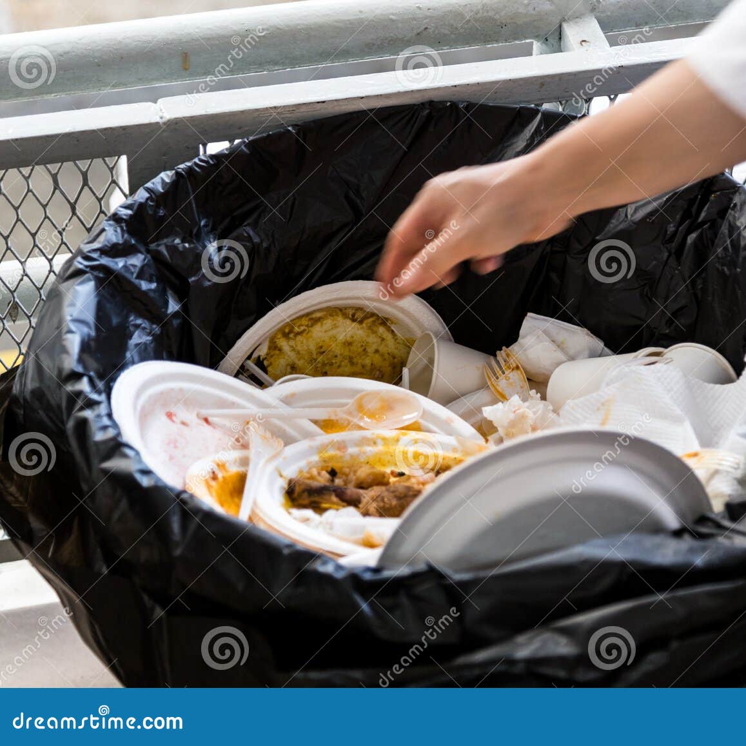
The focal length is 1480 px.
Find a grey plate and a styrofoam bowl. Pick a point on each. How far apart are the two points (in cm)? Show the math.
Grey plate: at (547, 501), depth ≈ 93.2 cm
Styrofoam bowl: at (336, 296), depth ≈ 126.9 cm
Difference across the image ≈ 22.6 cm
Depth difference = 126.9 - 93.2 = 33.7 cm
Straight-line distance = √(difference across the image² + depth difference²) = √(22.6² + 33.7²) = 40.6 cm
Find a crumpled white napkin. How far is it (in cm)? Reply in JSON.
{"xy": [690, 415], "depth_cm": 111.9}
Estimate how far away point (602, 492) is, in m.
0.940
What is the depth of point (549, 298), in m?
1.318
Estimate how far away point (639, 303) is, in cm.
126.7
